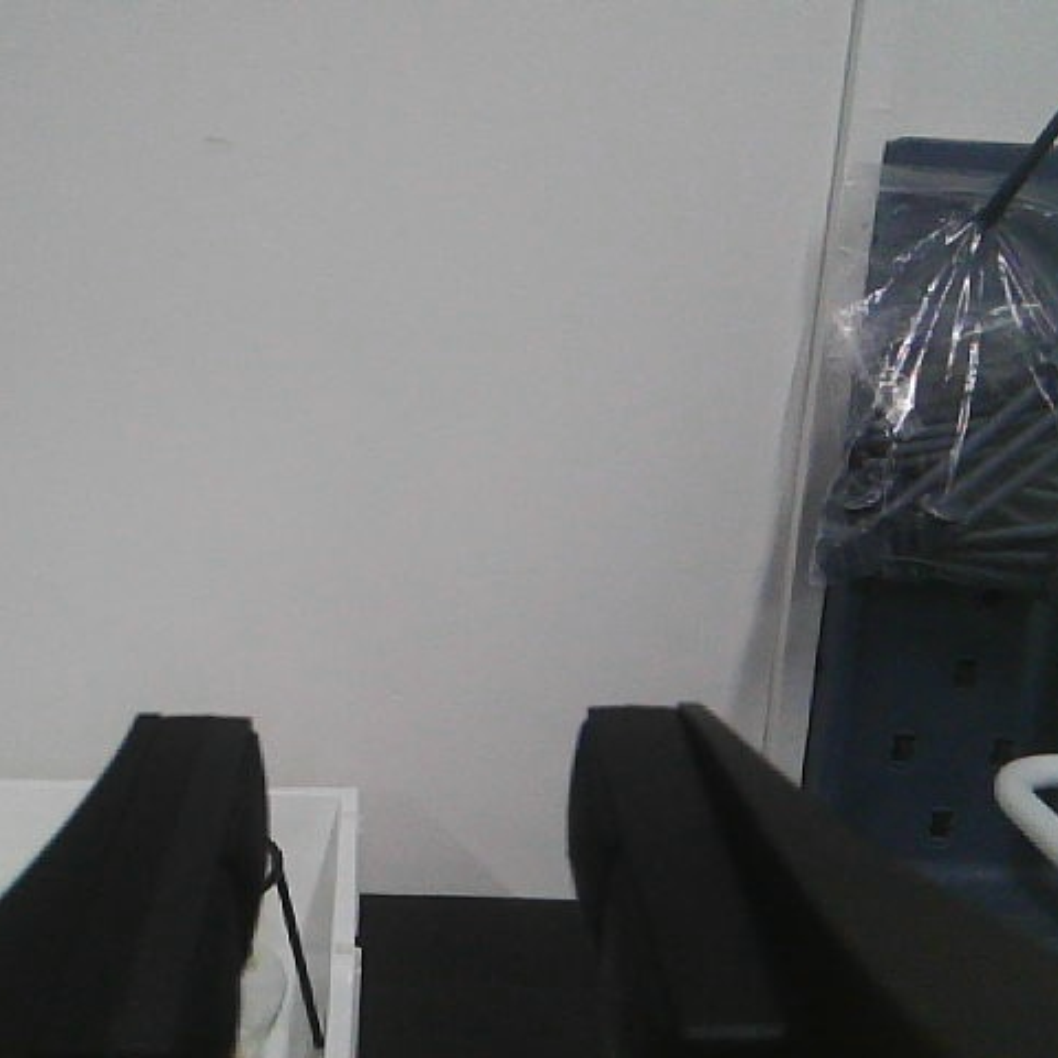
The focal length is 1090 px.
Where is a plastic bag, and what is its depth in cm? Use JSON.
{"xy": [981, 340], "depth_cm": 67.4}
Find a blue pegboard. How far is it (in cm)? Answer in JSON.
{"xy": [946, 682], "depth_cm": 75.1}
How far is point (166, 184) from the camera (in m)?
0.70
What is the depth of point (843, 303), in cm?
70.8
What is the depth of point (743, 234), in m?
0.72
